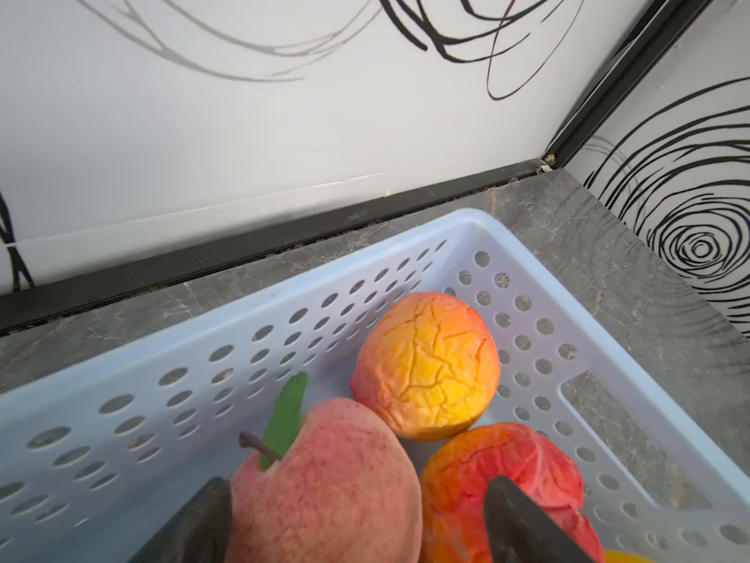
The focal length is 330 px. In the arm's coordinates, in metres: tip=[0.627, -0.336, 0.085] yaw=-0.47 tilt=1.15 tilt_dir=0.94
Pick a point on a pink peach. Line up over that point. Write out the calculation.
Pink peach: at (326, 516)
Where the gripper would land: (345, 496)
Offset right in the image ≈ -0.005 m
Offset up in the image ≈ -0.005 m
Image right, in the arm's axes = (cos(yaw), sin(yaw)) = (cos(-0.47), sin(-0.47)) = (0.892, -0.453)
Image up, in the arm's axes = (-sin(yaw), cos(yaw)) = (0.453, 0.892)
Move = offset right × image right + offset up × image up = -0.005 × (0.892, -0.453) + (-0.005) × (0.453, 0.892) = (-0.007, -0.002) m
New position = tip + move = (0.627, -0.336) + (-0.007, -0.002) = (0.620, -0.338) m
Length of the move = √((-0.007)² + (-0.002)²) = 0.007 m
Lined up to begin with (within 0.02 m)? 0.007 < 0.02, so yes
